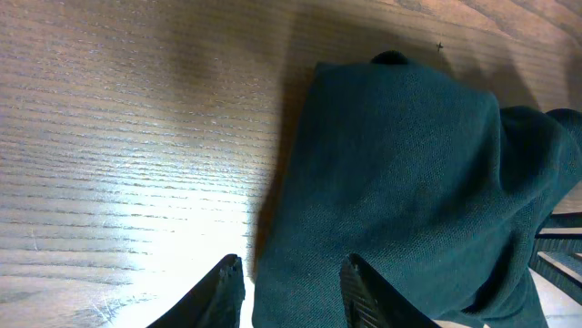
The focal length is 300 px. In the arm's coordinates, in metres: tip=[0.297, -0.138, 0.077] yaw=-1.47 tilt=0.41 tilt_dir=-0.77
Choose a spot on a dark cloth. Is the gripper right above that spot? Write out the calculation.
Dark cloth: at (431, 174)
Spot straight below the gripper: (246, 192)
Gap right in the picture ≈ 0.076 m
Gap up in the picture ≈ 0.020 m
Picture right, in the arm's axes = (cos(yaw), sin(yaw)) = (cos(-1.47), sin(-1.47)) = (0.101, -0.995)
Picture up, in the arm's axes = (-sin(yaw), cos(yaw)) = (0.995, 0.101)
Move = gap right × picture right + gap up × picture up = 0.076 × (0.101, -0.995) + 0.020 × (0.995, 0.101) = (0.028, -0.074) m
Target = tip + move = (0.297, -0.138) + (0.028, -0.074) = (0.325, -0.212) m
Distance to move = √(0.028² + (-0.074)²) = 0.079 m
Lined up (within 0.02 m)? 0.079 ≥ 0.02, so no
